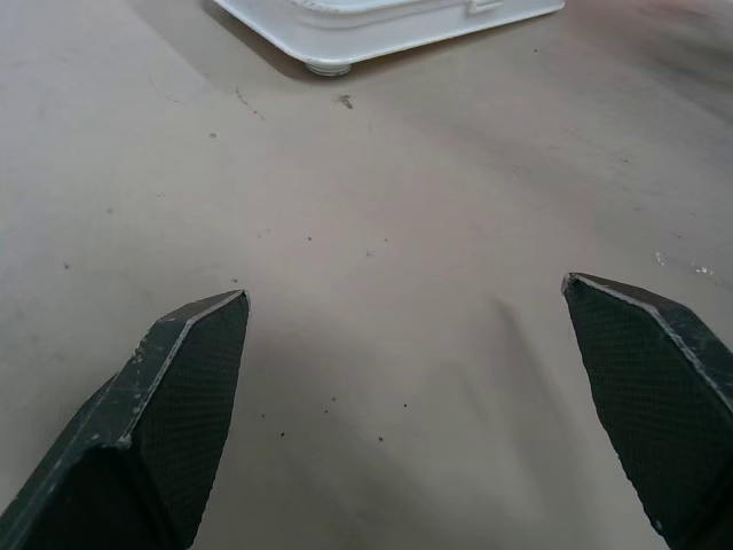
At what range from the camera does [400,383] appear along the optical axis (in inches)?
4.63

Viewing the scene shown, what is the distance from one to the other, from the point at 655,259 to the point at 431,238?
82mm

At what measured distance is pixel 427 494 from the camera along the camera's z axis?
4.02 inches

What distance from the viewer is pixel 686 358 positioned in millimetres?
64

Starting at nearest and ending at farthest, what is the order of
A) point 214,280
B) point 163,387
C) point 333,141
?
point 163,387 < point 214,280 < point 333,141

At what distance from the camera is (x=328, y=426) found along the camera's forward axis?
0.107 m

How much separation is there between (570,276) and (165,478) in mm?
89

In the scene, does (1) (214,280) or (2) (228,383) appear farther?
(1) (214,280)

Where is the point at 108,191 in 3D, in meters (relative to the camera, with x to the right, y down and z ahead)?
(-0.084, -0.028, 0.146)

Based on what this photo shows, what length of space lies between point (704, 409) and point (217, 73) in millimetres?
207

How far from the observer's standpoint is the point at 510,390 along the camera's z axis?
4.73 inches

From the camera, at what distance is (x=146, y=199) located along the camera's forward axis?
14.6cm

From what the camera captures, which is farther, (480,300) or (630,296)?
(480,300)

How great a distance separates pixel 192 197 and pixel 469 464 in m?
0.116

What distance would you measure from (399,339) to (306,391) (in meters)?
0.030

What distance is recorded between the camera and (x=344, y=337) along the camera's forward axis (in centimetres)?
12.3

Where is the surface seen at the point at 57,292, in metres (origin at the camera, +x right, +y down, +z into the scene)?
(-0.084, 0.004, 0.121)

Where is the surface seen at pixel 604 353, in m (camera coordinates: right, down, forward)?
(0.046, 0.015, 0.087)

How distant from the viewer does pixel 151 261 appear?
0.429 feet

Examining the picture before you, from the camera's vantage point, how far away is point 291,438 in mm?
103

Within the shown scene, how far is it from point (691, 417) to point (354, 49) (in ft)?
0.570

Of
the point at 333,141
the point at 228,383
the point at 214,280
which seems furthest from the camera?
the point at 333,141

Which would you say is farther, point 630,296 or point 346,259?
point 346,259
